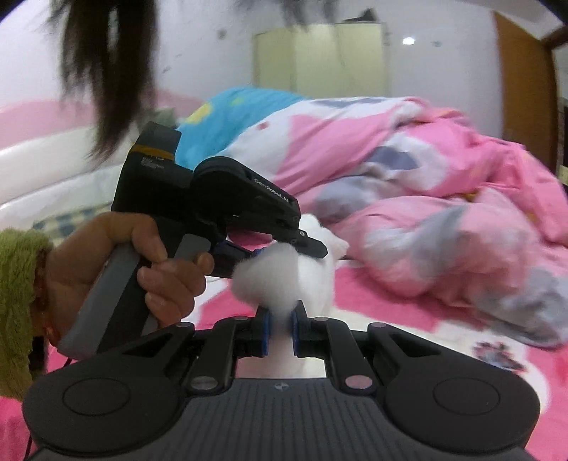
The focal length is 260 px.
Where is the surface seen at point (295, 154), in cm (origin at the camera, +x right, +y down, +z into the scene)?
(3.0, -20.6, 58.1)

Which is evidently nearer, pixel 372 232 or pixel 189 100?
pixel 372 232

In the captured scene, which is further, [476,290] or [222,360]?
[476,290]

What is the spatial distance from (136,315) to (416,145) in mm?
698

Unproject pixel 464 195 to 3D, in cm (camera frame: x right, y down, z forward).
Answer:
(52.2, -14.1, 62.4)

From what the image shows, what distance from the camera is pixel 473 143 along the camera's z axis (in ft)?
2.072

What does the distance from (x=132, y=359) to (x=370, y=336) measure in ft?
0.251

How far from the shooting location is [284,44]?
1.609m

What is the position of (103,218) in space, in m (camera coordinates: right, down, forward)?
(-0.117, -0.017, 0.145)

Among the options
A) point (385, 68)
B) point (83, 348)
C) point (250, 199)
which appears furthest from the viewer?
point (385, 68)

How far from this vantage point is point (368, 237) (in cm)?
46.7

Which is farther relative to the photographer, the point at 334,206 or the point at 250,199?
the point at 334,206

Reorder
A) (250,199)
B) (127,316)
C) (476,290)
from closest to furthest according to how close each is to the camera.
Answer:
1. (127,316)
2. (250,199)
3. (476,290)

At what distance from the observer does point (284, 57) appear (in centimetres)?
166.2

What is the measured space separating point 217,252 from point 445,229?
0.332 meters

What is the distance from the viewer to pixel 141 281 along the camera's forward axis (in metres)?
0.145

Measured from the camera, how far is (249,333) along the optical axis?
0.323 feet

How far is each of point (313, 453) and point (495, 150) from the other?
0.932 m

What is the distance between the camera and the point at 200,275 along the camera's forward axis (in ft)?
0.588

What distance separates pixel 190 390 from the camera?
54 millimetres

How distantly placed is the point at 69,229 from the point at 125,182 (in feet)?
2.584

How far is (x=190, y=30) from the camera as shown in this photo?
1129 mm

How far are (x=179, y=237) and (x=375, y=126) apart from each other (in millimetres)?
589
